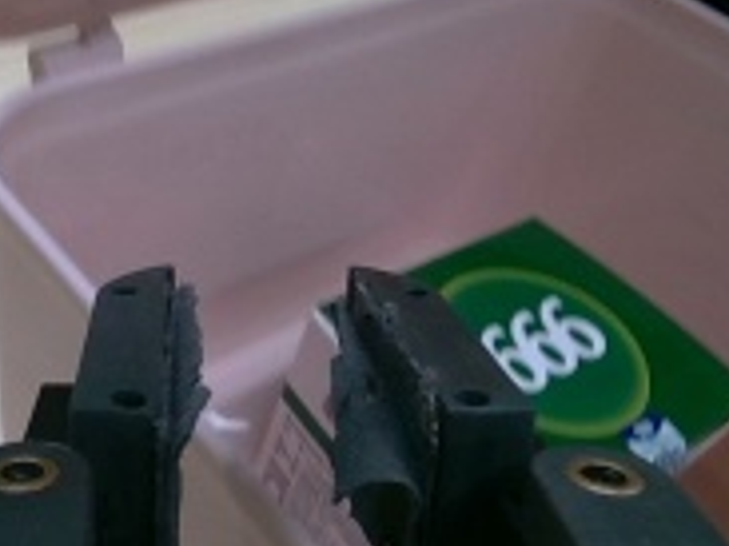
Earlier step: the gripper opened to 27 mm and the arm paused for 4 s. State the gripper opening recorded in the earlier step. 27 mm
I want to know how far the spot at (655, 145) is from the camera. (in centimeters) 29.3 cm.
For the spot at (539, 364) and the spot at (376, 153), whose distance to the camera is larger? The spot at (376, 153).
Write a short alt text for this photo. Gripper above a green box in a pink bin
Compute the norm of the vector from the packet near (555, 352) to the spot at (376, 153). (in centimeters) 8.8 cm.
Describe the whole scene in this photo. A dark two-fingered gripper with worn, peeling pads reaches over a pale pink plastic bin. Inside the bin is a green and white box with a round emblem and white characters on it. The image is slightly blurry.
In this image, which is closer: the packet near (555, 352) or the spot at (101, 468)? The spot at (101, 468).
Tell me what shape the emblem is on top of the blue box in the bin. The box is green, not blue; its emblem is oval.
